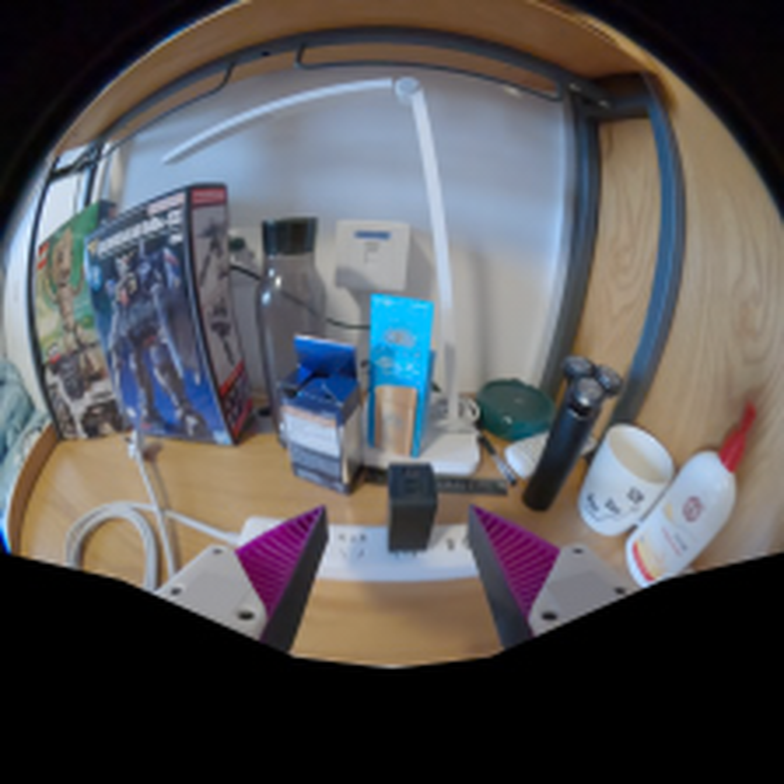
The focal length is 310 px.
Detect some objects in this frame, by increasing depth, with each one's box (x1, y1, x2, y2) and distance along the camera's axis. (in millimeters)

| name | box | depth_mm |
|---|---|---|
| black power adapter | [388, 462, 438, 553] | 191 |
| black electric shaver | [522, 357, 623, 511] | 199 |
| white cup | [578, 424, 676, 536] | 203 |
| robot model kit box | [84, 186, 252, 444] | 211 |
| white power strip | [242, 518, 480, 581] | 216 |
| blue cardboard box | [280, 336, 364, 494] | 241 |
| blue cardboard box | [368, 294, 434, 458] | 250 |
| clear water bottle | [259, 217, 326, 441] | 260 |
| white desk lamp | [161, 77, 480, 476] | 331 |
| green round case | [476, 378, 556, 441] | 387 |

